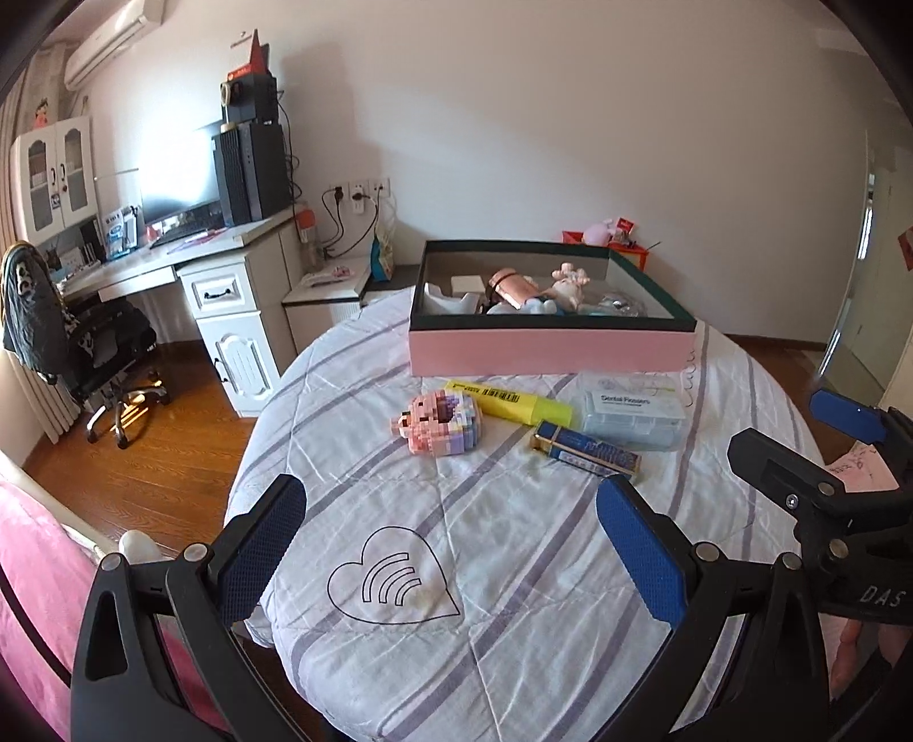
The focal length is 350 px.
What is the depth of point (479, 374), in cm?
31.4
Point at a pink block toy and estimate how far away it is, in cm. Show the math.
Pixel: (436, 425)
Edge pixels: (392, 423), (481, 423)
Size in pixels = 481 - 392 = 89 px
True size: about 6.3 cm
Distance from the camera = focal length * true size / size in pixels = 350 * 6.3 / 89 = 24.8 cm
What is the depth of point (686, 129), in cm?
104.6
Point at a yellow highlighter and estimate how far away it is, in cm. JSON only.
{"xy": [508, 400], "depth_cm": 26.3}
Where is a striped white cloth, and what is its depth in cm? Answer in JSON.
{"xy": [513, 571], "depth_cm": 16.7}
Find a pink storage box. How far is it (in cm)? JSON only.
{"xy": [548, 348], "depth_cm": 29.8}
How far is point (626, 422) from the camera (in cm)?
22.2
